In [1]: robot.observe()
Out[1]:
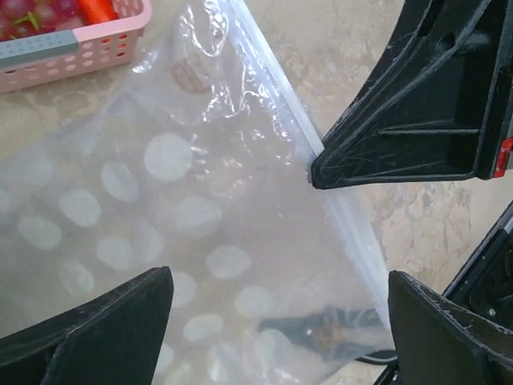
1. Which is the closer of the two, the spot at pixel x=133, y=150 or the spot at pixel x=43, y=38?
The spot at pixel x=43, y=38.
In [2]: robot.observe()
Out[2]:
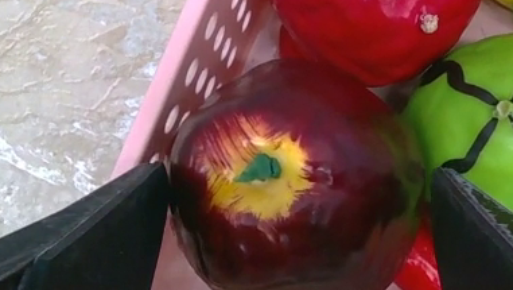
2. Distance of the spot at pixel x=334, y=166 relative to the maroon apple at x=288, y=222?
Roughly 16 mm.
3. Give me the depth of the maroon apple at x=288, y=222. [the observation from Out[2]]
Roughly 132 mm.
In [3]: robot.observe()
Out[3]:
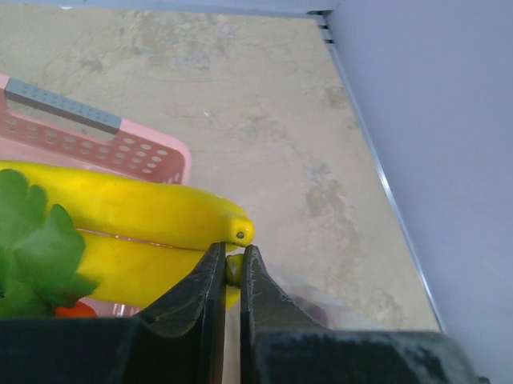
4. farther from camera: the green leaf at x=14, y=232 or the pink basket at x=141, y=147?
The pink basket.
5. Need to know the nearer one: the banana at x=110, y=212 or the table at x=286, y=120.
The banana.
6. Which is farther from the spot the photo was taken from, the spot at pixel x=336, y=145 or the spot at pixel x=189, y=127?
The spot at pixel x=336, y=145.
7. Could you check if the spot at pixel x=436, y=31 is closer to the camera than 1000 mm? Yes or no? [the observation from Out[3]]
Yes.
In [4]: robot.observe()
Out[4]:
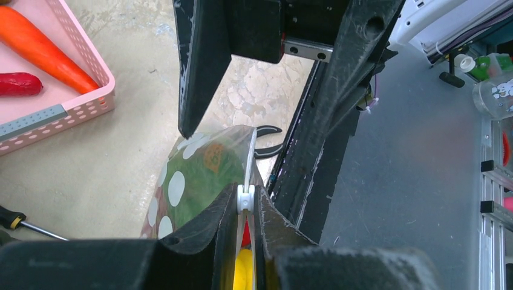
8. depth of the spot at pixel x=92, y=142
Roughly 369 mm.
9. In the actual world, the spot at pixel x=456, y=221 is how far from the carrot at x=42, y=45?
Roughly 828 mm.
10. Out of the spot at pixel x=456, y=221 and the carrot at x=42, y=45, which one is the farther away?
The spot at pixel x=456, y=221.
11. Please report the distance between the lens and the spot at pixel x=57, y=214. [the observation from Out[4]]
Roughly 331 mm.
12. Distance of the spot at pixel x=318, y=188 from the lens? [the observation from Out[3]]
Roughly 510 mm.
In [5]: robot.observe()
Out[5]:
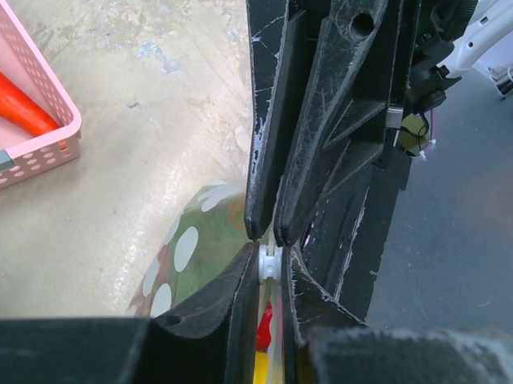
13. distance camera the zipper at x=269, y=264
Roughly 118 mm.
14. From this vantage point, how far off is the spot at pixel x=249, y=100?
Roughly 501 mm.
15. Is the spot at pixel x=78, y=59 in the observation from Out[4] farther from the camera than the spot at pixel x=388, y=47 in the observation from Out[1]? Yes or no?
Yes.
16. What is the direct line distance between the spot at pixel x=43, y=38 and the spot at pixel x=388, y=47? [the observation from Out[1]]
Roughly 247 mm.
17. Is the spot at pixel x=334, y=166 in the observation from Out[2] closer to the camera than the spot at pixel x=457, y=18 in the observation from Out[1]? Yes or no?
Yes.
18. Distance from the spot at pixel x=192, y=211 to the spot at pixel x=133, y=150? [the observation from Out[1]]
Roughly 77 mm.
